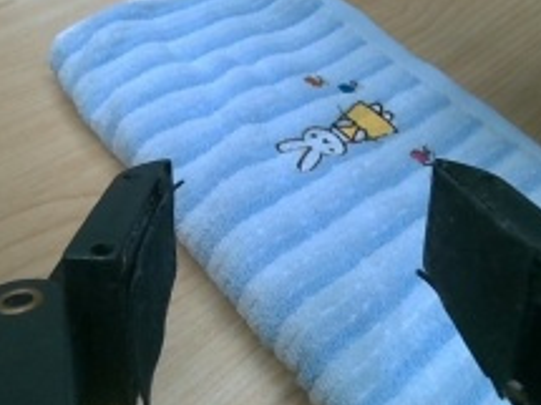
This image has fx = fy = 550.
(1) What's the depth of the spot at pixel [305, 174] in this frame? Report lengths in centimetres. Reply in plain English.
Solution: In camera coordinates, the spot at pixel [305, 174] has a depth of 21.4 cm.
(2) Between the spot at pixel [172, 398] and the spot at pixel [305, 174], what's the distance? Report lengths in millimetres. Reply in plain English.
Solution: The direct distance between the spot at pixel [172, 398] and the spot at pixel [305, 174] works out to 94 mm.
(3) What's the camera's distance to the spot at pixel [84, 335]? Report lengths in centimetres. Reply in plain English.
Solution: The camera is separated from the spot at pixel [84, 335] by 7.2 cm.
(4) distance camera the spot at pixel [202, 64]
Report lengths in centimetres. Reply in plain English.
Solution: Seen from the camera, the spot at pixel [202, 64] lies at a depth of 25.4 cm.
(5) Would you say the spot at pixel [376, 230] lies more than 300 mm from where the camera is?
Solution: No.
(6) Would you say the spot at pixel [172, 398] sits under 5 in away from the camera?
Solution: No.
